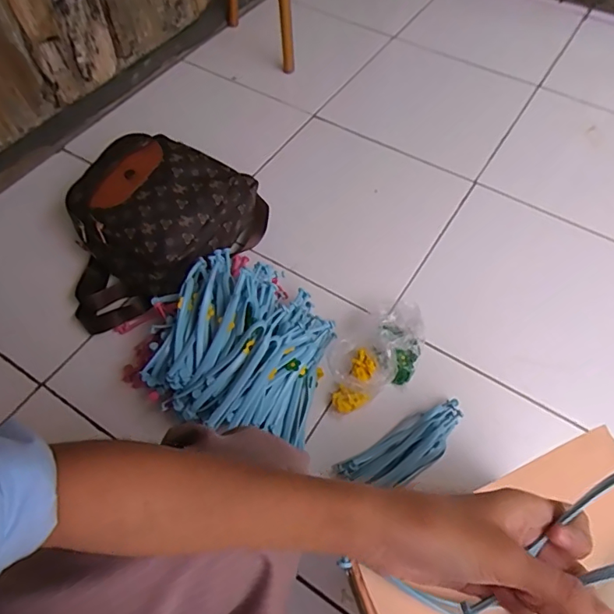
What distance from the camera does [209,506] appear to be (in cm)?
26.8

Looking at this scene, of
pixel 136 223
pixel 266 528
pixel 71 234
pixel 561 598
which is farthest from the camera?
pixel 71 234

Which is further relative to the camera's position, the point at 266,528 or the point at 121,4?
the point at 121,4

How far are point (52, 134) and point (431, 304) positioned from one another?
0.810 metres

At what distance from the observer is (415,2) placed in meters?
1.263

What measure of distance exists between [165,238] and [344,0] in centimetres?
92.0

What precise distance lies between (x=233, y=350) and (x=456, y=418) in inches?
13.30

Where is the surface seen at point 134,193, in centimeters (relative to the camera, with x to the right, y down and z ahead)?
(-26.7, -17.5, 74.5)

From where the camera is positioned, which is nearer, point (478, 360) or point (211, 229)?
point (211, 229)

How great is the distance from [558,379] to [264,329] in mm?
517

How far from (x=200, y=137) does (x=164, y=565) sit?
905 millimetres

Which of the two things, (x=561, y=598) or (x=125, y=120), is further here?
(x=125, y=120)

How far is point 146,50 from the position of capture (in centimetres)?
107.3

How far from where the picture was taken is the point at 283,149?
40.31 inches

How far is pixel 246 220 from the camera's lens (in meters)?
0.860

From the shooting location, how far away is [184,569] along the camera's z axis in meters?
0.298

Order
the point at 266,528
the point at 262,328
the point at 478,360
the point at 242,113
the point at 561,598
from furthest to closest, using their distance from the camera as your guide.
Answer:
the point at 242,113
the point at 478,360
the point at 262,328
the point at 266,528
the point at 561,598

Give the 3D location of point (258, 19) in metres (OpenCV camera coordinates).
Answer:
(-0.128, -0.757, 1.271)

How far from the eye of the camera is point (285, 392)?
69.1 centimetres

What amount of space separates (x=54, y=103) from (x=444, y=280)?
0.846 m

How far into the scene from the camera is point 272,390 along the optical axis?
2.220 ft

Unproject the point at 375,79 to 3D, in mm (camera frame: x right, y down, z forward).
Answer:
(161, -532, 1125)

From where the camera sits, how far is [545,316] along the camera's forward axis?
0.879 meters
